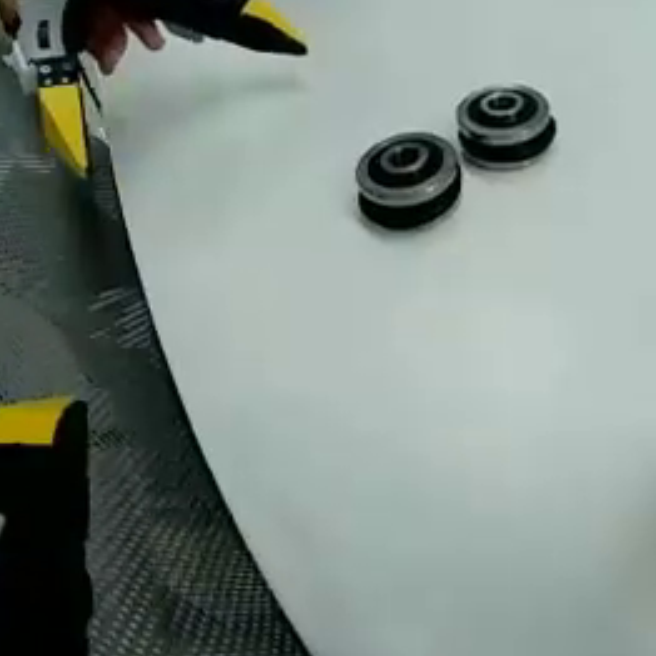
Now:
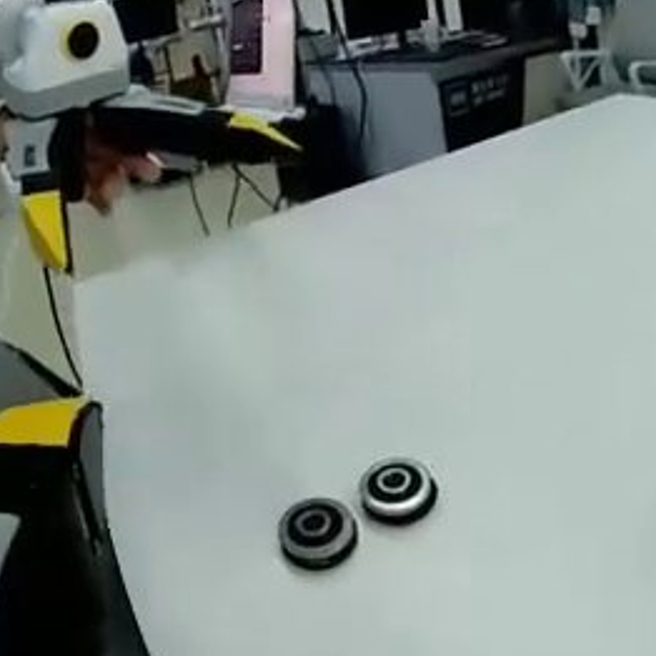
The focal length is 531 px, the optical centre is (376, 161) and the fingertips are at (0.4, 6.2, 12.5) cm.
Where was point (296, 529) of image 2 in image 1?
[381, 168]
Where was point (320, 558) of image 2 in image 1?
[408, 205]
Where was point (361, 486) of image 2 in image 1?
[460, 115]
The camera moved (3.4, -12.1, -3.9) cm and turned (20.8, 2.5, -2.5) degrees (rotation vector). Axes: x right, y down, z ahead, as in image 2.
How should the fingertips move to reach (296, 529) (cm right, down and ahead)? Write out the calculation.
Same point in image 1: (381, 168)
Lens distortion: too large to triangulate
Estimated depth ~ 23.4 cm
Right of the camera ~ -4.3 cm
Down from the camera ~ 19.9 cm
Offset = (right, down, depth) - fingertips = (-4.3, 19.9, 23.4) - (0.4, 6.2, 12.5) = (-4.7, 13.7, 10.9) cm
Is that point where the fingertips would close? no
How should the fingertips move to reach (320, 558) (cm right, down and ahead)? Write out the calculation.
Same point in image 1: (408, 205)
Lens distortion: too large to triangulate
Estimated depth ~ 21.7 cm
Right of the camera ~ -2.9 cm
Down from the camera ~ 20.5 cm
Offset = (right, down, depth) - fingertips = (-2.9, 20.5, 21.7) - (0.4, 6.2, 12.5) = (-3.3, 14.3, 9.2) cm
Is that point where the fingertips would close? no
